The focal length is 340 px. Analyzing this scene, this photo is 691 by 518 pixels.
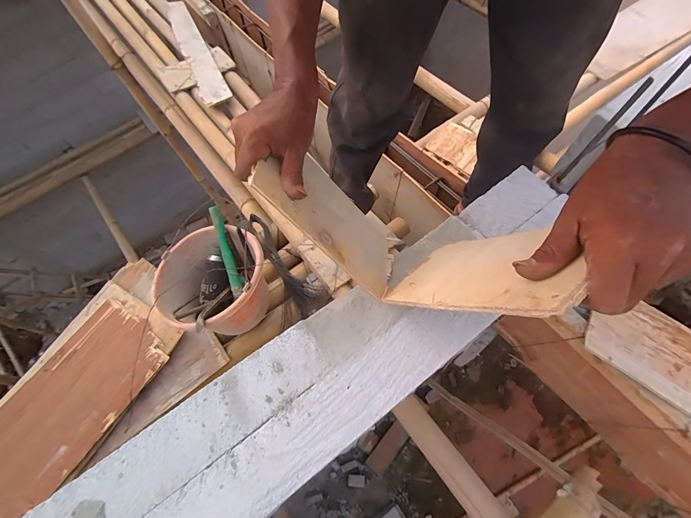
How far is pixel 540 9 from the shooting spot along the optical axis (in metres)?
0.470

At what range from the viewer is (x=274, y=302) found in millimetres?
991

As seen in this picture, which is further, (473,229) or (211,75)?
(211,75)

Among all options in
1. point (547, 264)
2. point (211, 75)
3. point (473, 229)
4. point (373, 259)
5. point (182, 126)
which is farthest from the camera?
point (182, 126)

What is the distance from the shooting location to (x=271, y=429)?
0.376 meters

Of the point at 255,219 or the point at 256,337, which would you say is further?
the point at 255,219

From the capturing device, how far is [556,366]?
97.6 centimetres

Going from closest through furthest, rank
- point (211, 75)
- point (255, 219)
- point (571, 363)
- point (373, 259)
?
point (373, 259), point (571, 363), point (255, 219), point (211, 75)

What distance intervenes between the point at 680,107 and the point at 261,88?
1.491 m

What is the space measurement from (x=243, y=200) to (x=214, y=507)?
1.119 m

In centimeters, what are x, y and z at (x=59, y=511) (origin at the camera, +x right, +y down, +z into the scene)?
(-28.9, 25.5, 34.3)

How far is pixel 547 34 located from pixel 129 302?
1.148 m

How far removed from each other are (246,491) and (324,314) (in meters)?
0.205

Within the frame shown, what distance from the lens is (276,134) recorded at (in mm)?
336

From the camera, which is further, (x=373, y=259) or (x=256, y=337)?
(x=256, y=337)

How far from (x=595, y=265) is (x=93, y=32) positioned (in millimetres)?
2363

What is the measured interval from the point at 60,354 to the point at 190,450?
828 mm

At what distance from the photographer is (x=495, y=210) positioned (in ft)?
1.714

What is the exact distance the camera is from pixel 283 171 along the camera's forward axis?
1.151 feet

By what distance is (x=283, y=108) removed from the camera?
342 millimetres

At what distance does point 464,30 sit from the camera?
1302 mm

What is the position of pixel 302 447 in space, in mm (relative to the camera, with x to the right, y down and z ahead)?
(-47, 204, 367)

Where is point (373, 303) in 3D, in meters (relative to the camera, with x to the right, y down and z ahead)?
(0.037, 0.059, 0.445)
